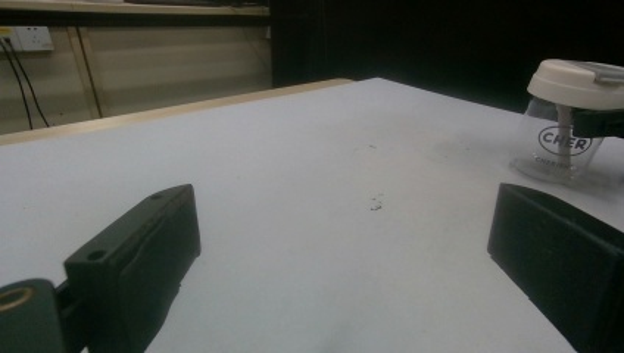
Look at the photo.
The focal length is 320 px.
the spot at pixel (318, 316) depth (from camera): 0.18 m.
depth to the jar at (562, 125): 0.31 m.
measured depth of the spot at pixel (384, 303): 0.19 m.
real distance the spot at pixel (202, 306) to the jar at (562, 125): 0.36 m.
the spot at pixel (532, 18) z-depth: 0.62 m.
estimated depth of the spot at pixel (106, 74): 1.34 m.
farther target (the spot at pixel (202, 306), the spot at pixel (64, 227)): The spot at pixel (64, 227).
